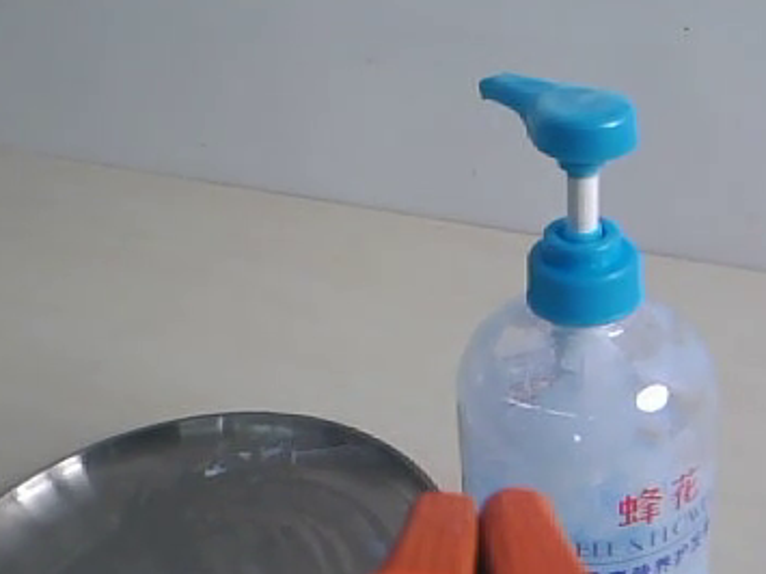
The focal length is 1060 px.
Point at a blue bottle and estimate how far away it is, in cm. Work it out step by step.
Position in the image: (585, 383)
Edge pixels: (463, 359), (713, 376)
Size in the image = sqrt((713 - 463)^2 + (376 - 359)^2) = 251 px
Physical size ≈ 8.4 cm
Distance = focal length * physical size / size in the image = 1060 * 8.4 / 251 = 35.5 cm
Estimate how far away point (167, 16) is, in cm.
83.9
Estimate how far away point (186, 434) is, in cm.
59.6
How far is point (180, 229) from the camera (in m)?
0.834
